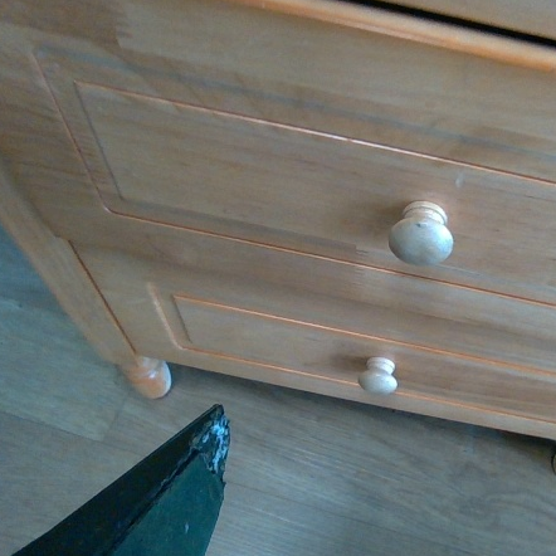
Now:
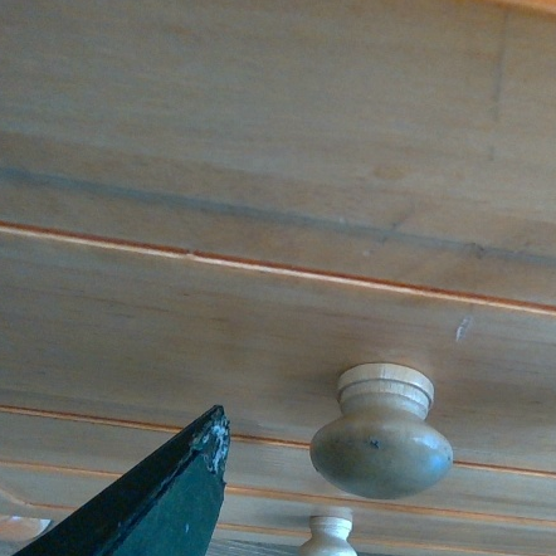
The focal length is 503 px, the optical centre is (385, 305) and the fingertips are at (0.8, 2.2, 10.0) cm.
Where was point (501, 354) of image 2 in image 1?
[476, 196]
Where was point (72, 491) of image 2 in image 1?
[216, 328]
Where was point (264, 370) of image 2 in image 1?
[367, 205]
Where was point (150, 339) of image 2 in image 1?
[321, 182]
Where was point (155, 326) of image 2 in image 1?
[326, 175]
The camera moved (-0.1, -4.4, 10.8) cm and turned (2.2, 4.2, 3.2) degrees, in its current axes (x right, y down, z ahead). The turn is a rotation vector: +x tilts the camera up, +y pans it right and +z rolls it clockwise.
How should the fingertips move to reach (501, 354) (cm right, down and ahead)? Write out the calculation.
In image 1: (476, 196)
Lens distortion: small
Corrected for the turn = (476, 196) rotated by (-2.2, -4.2, -3.2) degrees = (432, 213)
Parallax in y = 213 - 354 = -141 px
Pixels from centre = 213 - 305 = -92 px
Depth = (focal length * move down - pixels from centre * move ahead) / parallax = (503 * (-4.4) - (-92) * 10.8) / (-141) = (-2213.2 - (-993.6)) / (-141) = -1219.6 / (-141) = 8.6 cm
Right of the camera = (x - centre x) * depth / focal length = (501 - 385) * 8.6 / 503 = 2.0 cm
Down from the camera = (y - centre y) * depth / focal length = (354 - 305) * 8.6 / 503 = 0.8 cm
From the fingertips = (right, down, depth) - fingertips = (2.0, 0.8, 8.6) - (0.8, 2.2, 10.0) = (1.2, -1.4, -1.4) cm
Between the fingers? no
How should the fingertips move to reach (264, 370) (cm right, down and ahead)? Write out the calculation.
In image 1: (367, 205)
Lens distortion: small
Corrected for the turn = (367, 205) rotated by (-2.2, -4.2, -3.2) degrees = (325, 227)
Parallax in y = 227 - 370 = -143 px
Pixels from centre = 227 - 305 = -78 px
Depth = (focal length * move down - pixels from centre * move ahead) / parallax = (503 * (-4.4) - (-78) * 10.8) / (-143) = (-2213.2 - (-842.4)) / (-143) = -1370.8 / (-143) = 9.6 cm
Right of the camera = (x - centre x) * depth / focal length = (264 - 385) * 9.6 / 503 = -2.3 cm
Down from the camera = (y - centre y) * depth / focal length = (370 - 305) * 9.6 / 503 = 1.2 cm
From the fingertips = (right, down, depth) - fingertips = (-2.3, 1.2, 9.6) - (0.8, 2.2, 10.0) = (-3.1, -1.0, -0.4) cm
Between the fingers? maybe
